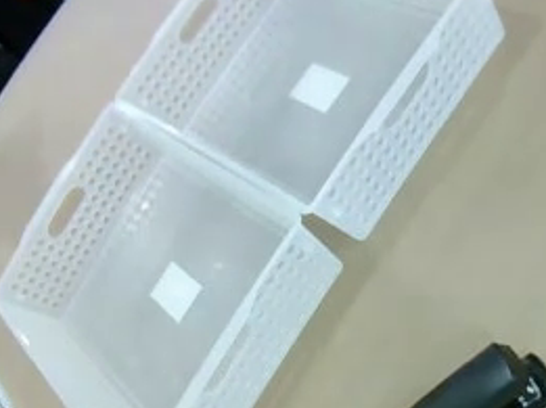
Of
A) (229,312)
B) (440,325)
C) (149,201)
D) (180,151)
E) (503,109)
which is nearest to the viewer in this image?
(440,325)

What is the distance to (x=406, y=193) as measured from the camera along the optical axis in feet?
1.766

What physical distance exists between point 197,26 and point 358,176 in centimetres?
29.8

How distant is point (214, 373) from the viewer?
485 millimetres

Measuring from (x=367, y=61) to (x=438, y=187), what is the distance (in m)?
0.147

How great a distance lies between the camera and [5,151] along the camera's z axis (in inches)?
37.78

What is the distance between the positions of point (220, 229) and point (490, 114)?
242 mm

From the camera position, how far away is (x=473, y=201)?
1.646 feet

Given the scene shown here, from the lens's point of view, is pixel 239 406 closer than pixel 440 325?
No

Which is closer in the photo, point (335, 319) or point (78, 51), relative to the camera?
point (335, 319)

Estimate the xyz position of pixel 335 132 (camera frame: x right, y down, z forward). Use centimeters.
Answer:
(4.9, -5.7, 60.5)

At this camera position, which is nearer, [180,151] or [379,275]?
[379,275]

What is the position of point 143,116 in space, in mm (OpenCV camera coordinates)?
(-112, -76, 647)

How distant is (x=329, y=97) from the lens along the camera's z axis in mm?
628

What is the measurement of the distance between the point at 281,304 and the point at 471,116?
191 millimetres

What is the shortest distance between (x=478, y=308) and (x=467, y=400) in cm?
8.3

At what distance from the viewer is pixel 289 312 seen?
52.1 centimetres

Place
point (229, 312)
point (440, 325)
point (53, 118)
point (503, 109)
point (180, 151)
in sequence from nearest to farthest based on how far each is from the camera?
point (440, 325), point (503, 109), point (229, 312), point (180, 151), point (53, 118)

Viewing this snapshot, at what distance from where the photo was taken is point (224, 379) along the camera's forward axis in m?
0.500

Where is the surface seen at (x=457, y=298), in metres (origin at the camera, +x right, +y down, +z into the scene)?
(0.118, 0.060, 0.477)

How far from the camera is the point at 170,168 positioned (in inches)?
28.17

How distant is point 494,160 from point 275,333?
0.632 ft

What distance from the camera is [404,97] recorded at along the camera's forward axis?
0.496 m
